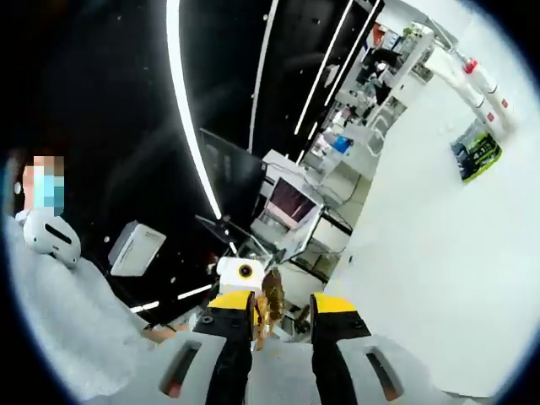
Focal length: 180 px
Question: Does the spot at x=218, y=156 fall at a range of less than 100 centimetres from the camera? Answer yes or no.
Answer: yes

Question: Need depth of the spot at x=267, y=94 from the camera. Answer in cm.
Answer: about 302.9 centimetres

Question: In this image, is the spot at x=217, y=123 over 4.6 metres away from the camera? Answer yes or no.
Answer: no

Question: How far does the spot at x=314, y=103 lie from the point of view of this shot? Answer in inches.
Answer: about 190.8 inches

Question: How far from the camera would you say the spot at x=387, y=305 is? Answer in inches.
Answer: about 9.6 inches

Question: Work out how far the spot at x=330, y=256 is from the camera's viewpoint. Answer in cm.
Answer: about 207.2 centimetres

